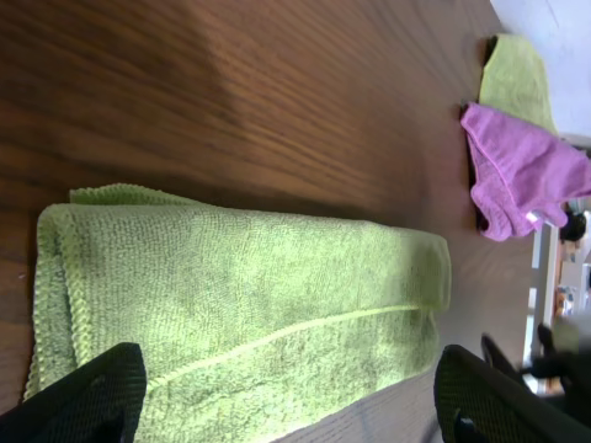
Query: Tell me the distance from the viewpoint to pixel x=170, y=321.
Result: Close to 14.6 centimetres.
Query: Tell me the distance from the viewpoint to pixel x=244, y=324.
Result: Close to 17.9 centimetres.
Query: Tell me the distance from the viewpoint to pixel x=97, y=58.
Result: Close to 13.6 centimetres.
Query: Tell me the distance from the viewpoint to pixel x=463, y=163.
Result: Close to 45.1 centimetres.
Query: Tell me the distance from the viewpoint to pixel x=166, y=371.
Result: Close to 14.8 centimetres.
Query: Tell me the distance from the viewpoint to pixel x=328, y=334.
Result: Close to 23.7 centimetres.
